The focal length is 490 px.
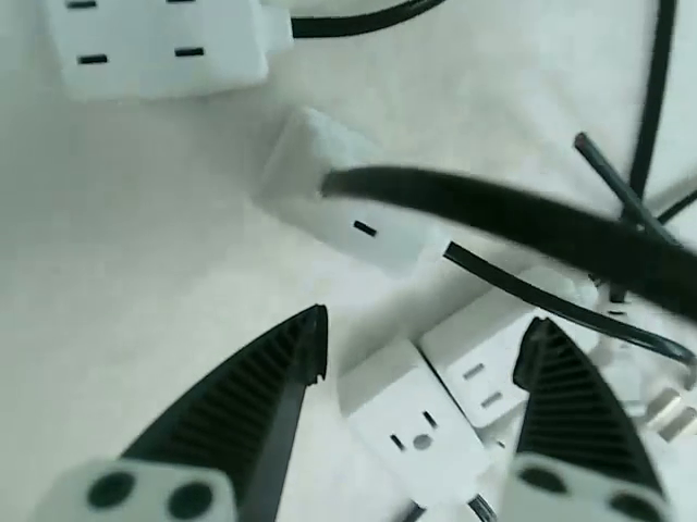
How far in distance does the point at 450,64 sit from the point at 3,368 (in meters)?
0.158

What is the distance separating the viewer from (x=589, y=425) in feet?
0.289

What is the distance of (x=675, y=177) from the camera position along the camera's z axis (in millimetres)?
164

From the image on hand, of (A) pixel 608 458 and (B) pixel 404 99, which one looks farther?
(B) pixel 404 99

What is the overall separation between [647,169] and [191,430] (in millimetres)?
153

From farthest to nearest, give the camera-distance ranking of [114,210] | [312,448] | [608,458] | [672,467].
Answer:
1. [672,467]
2. [312,448]
3. [114,210]
4. [608,458]

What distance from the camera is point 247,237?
5.72 inches

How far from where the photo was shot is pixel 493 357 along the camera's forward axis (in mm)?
145

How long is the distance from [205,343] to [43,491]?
71 millimetres

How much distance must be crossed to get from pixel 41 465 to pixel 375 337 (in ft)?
0.365

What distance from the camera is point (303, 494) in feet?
0.560

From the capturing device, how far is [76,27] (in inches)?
4.27

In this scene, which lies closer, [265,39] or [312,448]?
[265,39]

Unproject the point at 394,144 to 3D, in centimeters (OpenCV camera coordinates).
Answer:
(1.0, -3.5, 14.6)

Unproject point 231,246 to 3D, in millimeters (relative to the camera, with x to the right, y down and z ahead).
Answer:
(-38, -4, 145)

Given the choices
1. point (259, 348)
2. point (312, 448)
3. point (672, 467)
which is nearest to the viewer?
point (259, 348)

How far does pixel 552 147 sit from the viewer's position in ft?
0.507

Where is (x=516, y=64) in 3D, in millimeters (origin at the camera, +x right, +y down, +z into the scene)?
(47, -59, 147)

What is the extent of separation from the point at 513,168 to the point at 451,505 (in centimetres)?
12.4

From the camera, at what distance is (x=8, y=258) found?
136 millimetres

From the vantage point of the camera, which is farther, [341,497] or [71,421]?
[341,497]

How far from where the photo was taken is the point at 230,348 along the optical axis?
15.3 cm

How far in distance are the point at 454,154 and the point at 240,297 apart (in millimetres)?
79
